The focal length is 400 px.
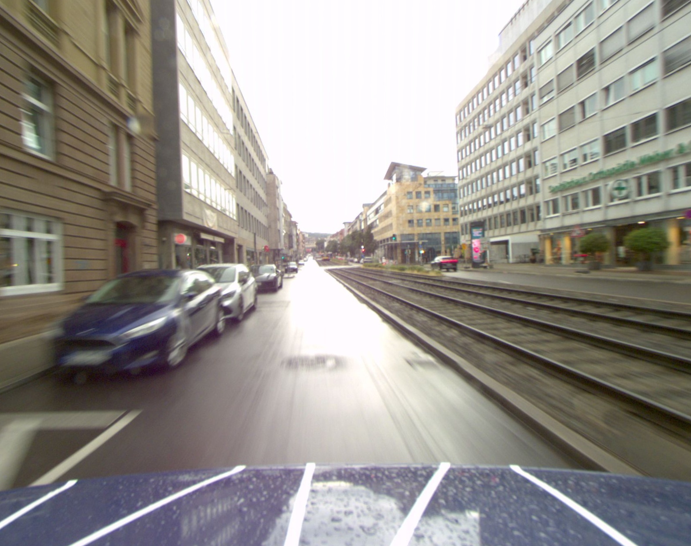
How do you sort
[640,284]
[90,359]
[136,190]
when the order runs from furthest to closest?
[640,284], [136,190], [90,359]

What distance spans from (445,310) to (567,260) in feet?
81.6

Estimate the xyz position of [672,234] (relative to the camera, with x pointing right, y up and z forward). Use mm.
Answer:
(18146, 2169, 24010)

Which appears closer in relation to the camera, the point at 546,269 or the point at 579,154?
the point at 579,154

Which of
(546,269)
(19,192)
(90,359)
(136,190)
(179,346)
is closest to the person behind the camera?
(90,359)

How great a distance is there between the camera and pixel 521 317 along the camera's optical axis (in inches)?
417

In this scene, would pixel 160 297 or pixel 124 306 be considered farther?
pixel 160 297

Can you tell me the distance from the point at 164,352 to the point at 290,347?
2.75 m

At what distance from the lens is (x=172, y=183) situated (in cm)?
1737

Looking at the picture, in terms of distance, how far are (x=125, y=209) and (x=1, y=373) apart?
296 inches

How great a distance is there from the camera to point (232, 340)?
8.59 meters

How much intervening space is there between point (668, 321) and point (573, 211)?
26.2 metres

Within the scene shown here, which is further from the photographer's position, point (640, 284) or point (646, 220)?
point (646, 220)

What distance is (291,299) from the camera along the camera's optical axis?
56.4 ft

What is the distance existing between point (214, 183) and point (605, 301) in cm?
2032

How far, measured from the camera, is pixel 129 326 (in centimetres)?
528

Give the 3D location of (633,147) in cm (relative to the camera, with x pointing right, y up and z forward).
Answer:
(1760, 778, 2618)

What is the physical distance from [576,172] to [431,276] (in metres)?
13.8

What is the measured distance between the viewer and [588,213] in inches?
1202

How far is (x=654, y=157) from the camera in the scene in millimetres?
24704

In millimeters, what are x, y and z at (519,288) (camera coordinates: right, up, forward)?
(7528, -661, 18352)

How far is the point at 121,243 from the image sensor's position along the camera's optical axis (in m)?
12.6

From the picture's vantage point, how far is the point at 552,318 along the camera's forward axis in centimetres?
1027
